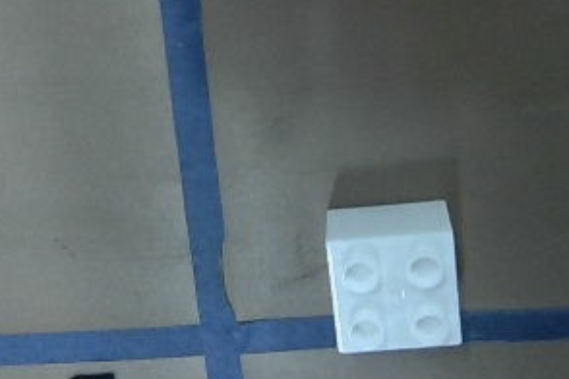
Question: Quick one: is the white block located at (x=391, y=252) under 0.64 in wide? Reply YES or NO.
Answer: NO

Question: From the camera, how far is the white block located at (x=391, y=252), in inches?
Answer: roughly 8.7 in

